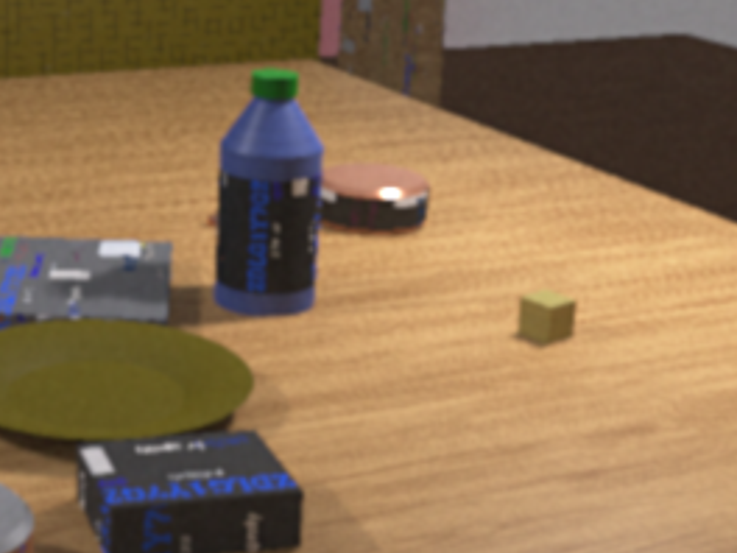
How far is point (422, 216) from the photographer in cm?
124.7

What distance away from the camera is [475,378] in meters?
0.98

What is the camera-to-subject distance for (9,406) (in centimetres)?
87.3

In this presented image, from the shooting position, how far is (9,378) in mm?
909

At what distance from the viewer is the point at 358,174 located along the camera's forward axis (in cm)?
125.8

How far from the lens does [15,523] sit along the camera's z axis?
686 millimetres

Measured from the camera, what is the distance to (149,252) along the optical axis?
1.10m

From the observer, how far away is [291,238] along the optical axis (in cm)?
103.7

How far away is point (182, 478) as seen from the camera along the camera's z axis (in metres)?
0.76
